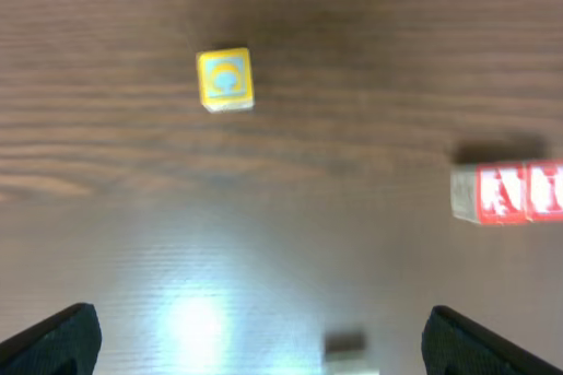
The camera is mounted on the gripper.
Prompt: What lateral correction lines the TCP up with the block at (223, 65)? A rough figure will do.
Response: Left: 20 mm

Prompt: please estimate depth for the block at (223, 65)
A rough figure will do.
Response: 208 mm

Prompt: In the gripper's own coordinates, how far up or down is the block at (223, 65) from its approach axis? A rough figure will do.
Response: Up: 50 mm

